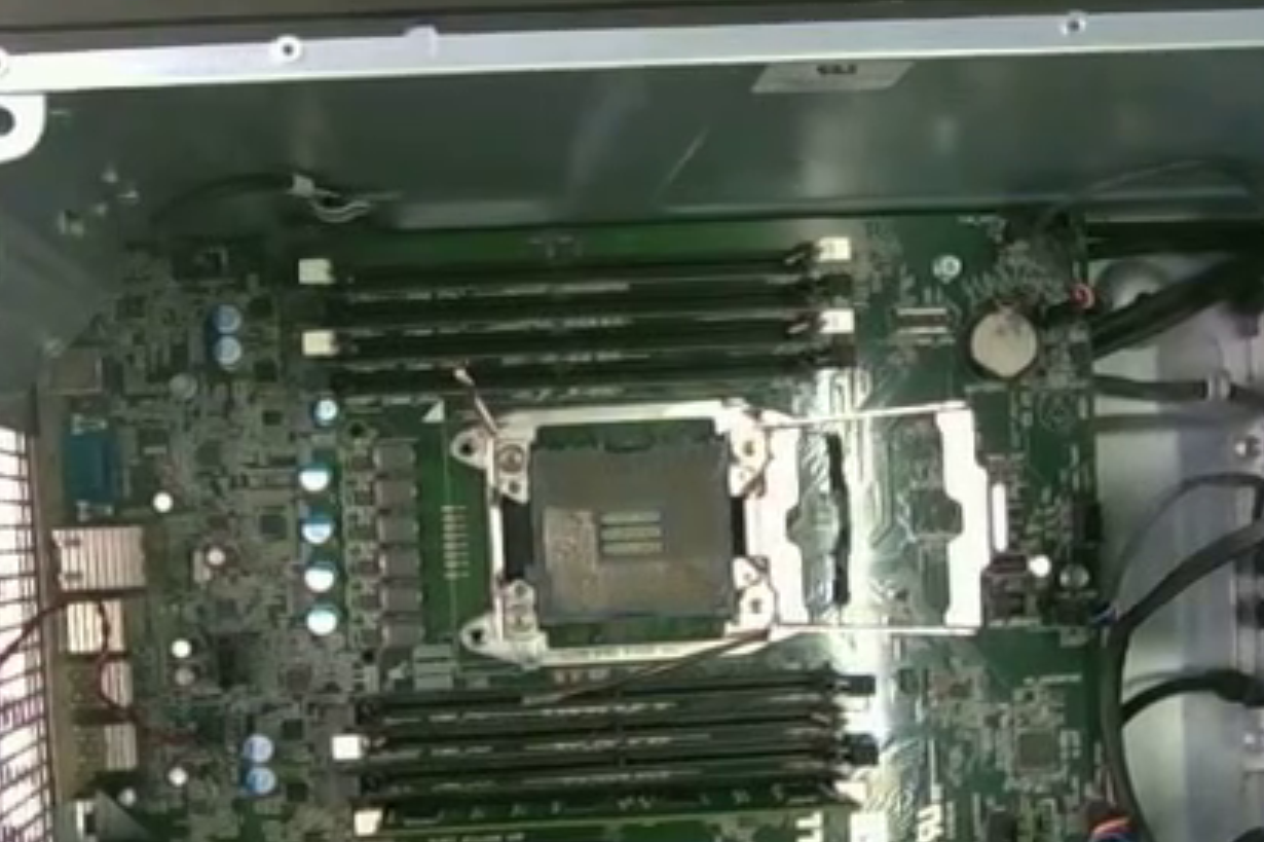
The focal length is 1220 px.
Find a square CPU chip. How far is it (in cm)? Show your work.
Location: (633, 522)
Edges: (535, 534), (733, 526)
Size in pixels = √((733 - 535)² + (534 - 526)²) = 198 px
Physical size ≈ 5.8 cm
Depth = focal length × physical size / size in pixels = 1220 × 5.8 / 198 = 35.7 cm
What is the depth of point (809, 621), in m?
0.36
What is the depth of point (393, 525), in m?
0.35
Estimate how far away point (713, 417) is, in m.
0.36
